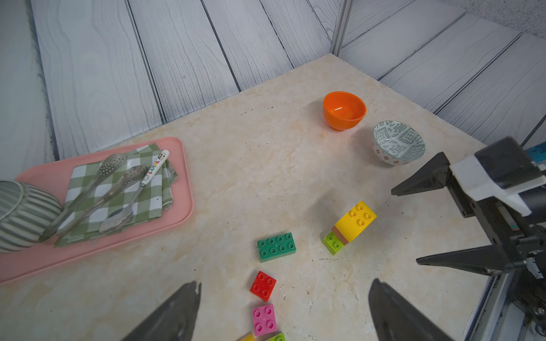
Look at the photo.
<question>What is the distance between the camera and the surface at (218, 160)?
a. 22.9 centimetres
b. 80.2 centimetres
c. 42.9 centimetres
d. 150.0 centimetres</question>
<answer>c. 42.9 centimetres</answer>
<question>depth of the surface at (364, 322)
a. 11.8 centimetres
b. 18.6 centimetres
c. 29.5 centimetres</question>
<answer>c. 29.5 centimetres</answer>
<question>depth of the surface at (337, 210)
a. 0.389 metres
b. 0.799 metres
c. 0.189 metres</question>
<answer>a. 0.389 metres</answer>
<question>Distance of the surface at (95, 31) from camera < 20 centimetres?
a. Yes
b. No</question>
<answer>b. No</answer>
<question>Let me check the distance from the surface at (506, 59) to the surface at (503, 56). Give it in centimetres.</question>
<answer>1.0 centimetres</answer>
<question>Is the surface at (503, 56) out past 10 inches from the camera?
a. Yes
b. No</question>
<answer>a. Yes</answer>
